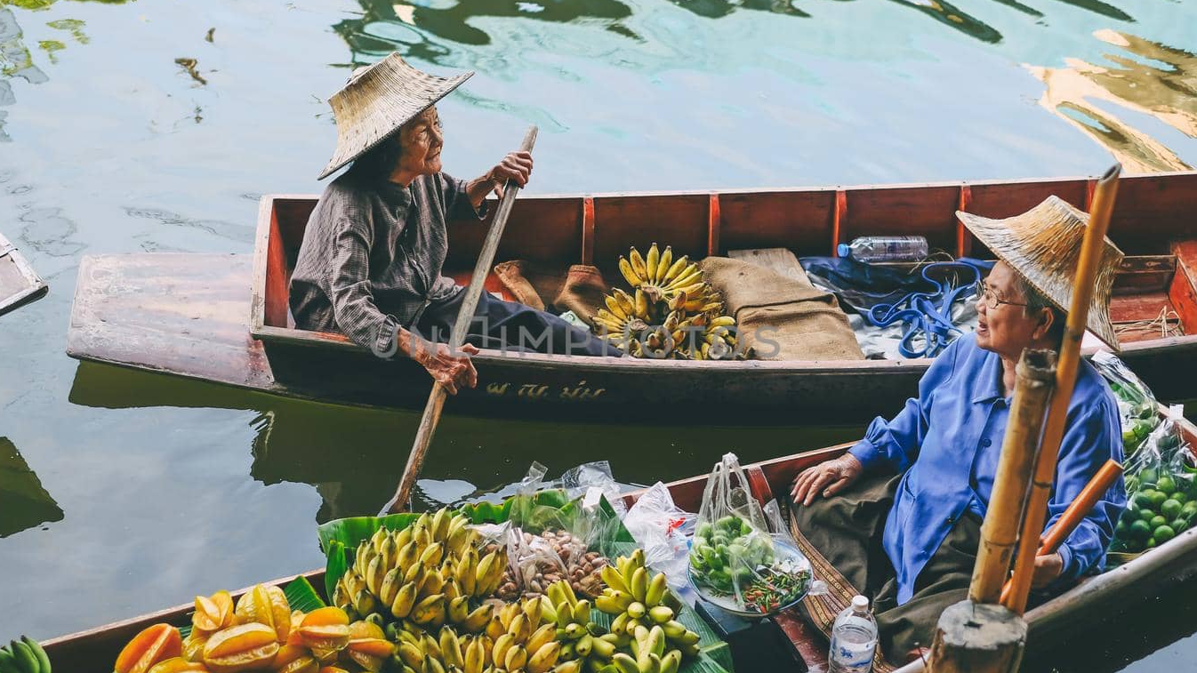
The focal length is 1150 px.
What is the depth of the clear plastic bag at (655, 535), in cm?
408.2
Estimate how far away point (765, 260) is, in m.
6.152
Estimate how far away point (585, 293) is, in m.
5.941
